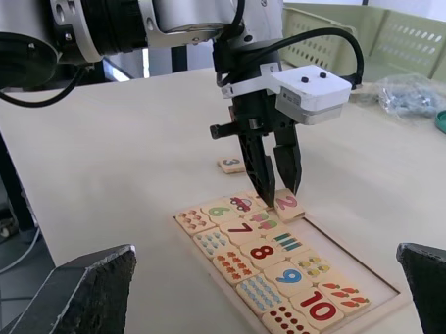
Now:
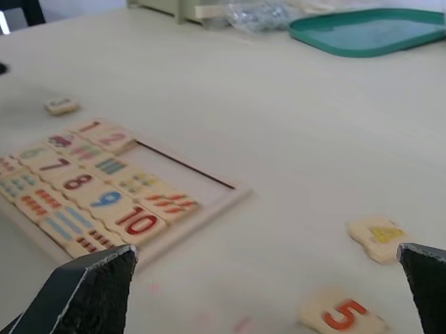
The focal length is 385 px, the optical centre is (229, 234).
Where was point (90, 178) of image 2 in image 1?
[272, 251]
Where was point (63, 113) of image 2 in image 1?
[233, 172]
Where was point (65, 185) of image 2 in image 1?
[251, 252]
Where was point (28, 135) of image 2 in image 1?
[209, 190]
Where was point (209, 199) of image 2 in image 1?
[377, 298]
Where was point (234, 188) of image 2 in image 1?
[399, 293]
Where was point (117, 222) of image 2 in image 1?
[301, 304]
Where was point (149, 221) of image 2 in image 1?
[328, 309]
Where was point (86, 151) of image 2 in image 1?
[264, 220]
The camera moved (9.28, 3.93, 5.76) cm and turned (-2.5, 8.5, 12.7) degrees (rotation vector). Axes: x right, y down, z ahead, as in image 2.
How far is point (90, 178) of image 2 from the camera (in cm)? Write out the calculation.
In image 1: (272, 251)
Lens distortion: small
With the camera's turn undone = (272, 251) rotated by (2.5, -8.5, -12.7) degrees = (216, 231)
Disparity in x = 216 − 90 = 126 px
Pixels from centre = 216 − 229 = -13 px
Depth = (focal length × move right − pixels from centre × move ahead) ÷ disparity = (385 × 9.28 − (-13) × 5.76) ÷ 126 = (3572.8 − (-74.88)) ÷ 126 = 3647.68 ÷ 126 = 28.9 cm
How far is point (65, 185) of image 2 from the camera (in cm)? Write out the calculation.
In image 1: (251, 252)
Lens distortion: small
With the camera's turn undone = (251, 252) rotated by (2.5, -8.5, -12.7) degrees = (196, 236)
Disparity in x = 196 − 65 = 131 px
Pixels from centre = 196 − 229 = -33 px
Depth = (focal length × move right − pixels from centre × move ahead) ÷ disparity = (385 × 9.28 − (-33) × 5.76) ÷ 131 = (3572.8 − (-190.08)) ÷ 131 = 3762.88 ÷ 131 = 28.7 cm
